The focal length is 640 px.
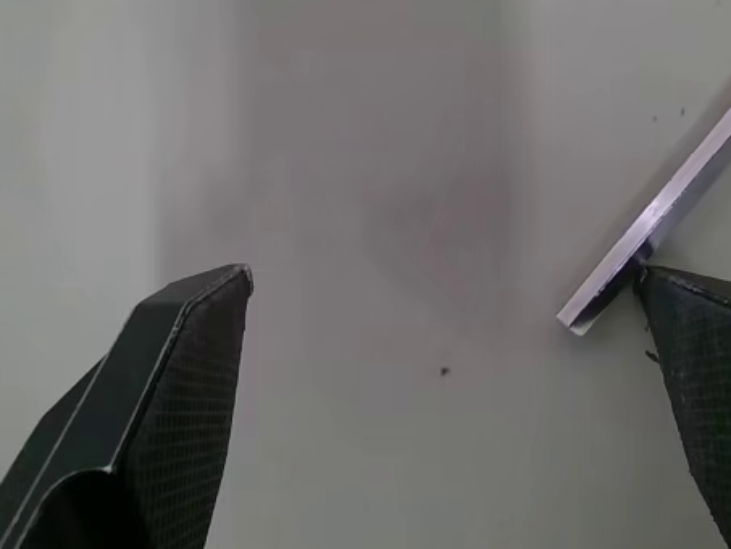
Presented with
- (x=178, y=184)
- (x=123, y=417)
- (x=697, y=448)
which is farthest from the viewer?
(x=178, y=184)

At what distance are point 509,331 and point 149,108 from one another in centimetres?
7.7

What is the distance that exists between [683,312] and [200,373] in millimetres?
63

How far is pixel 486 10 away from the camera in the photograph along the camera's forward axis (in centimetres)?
10.3

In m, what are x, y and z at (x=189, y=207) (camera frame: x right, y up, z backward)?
(-0.033, 0.013, -0.118)

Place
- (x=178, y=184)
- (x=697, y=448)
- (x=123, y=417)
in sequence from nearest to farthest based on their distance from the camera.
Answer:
(x=123, y=417) < (x=697, y=448) < (x=178, y=184)

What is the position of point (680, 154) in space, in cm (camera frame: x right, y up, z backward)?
(4.9, 1.9, -9.9)

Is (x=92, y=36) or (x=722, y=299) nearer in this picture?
(x=722, y=299)

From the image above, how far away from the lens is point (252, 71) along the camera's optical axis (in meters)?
0.113

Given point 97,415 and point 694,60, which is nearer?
point 97,415

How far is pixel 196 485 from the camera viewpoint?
0.075m

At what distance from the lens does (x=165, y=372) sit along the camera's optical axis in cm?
6.8

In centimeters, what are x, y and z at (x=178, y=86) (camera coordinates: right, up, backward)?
(-3.5, 3.5, -11.6)

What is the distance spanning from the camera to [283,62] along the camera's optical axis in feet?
0.370

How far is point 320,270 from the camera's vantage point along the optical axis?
11.3 centimetres

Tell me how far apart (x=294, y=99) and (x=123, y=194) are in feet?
0.125

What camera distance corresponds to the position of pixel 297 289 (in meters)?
0.114

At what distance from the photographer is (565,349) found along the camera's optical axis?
10.5cm

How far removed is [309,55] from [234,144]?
2.1 centimetres

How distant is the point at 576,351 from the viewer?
105 millimetres

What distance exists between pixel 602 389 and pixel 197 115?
85mm

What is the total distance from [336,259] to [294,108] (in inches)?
1.10
